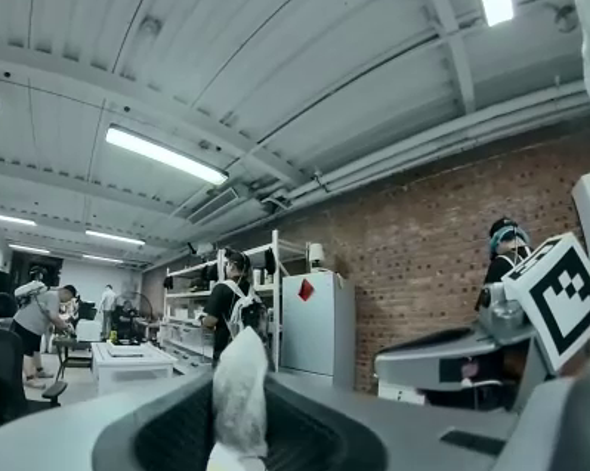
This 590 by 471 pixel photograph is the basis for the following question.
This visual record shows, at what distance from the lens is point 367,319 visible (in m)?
2.135

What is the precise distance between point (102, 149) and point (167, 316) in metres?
3.067

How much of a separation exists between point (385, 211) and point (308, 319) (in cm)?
132.1

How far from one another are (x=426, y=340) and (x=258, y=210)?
294.7cm

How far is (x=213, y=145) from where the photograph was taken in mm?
2195

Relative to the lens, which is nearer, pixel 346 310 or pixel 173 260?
pixel 346 310

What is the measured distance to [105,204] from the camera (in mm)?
2896

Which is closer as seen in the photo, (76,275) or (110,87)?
(110,87)

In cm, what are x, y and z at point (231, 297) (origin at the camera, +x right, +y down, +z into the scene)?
(-47.7, 48.1, 162.5)

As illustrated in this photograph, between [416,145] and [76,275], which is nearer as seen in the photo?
[416,145]

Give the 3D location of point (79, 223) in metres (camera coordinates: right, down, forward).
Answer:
(-4.403, -0.391, 3.262)

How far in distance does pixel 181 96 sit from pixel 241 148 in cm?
72.4

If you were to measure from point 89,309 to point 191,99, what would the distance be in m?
5.200

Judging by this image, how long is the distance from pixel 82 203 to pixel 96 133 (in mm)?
1997

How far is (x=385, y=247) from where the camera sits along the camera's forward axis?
223.4cm

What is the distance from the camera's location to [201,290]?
3.199 m

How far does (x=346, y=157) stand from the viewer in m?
2.635

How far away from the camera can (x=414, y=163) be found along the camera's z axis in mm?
2066

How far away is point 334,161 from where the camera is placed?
8.834ft

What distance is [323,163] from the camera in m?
2.716

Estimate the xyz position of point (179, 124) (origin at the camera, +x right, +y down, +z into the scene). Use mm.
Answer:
(-904, -966, 1619)

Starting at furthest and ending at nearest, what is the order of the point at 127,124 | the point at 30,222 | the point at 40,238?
the point at 40,238, the point at 30,222, the point at 127,124

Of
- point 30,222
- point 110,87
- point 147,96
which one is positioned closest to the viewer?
point 110,87
